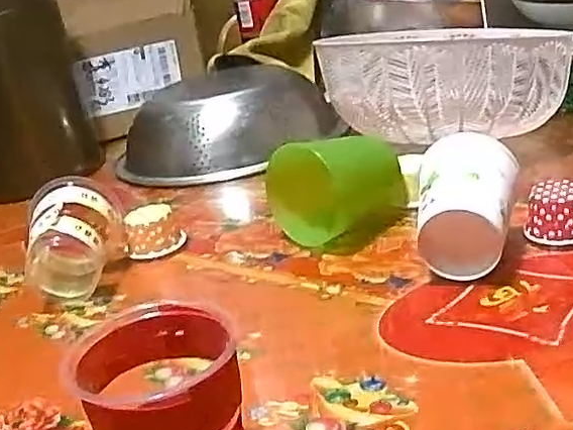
**Question:** Between the green cup at [332, 191] and the white printed paper cup at [467, 173], which has the smaller pixel column number, counting from the image's left edge: the white printed paper cup at [467, 173] or the green cup at [332, 191]?
A. the green cup
B. the white printed paper cup
**Answer:** A

**Question:** Knock the white printed paper cup at [467, 173] into the green cup at [332, 191]: which way does the green cup at [332, 191] go on camera, left or right?
A. left
B. right
**Answer:** A

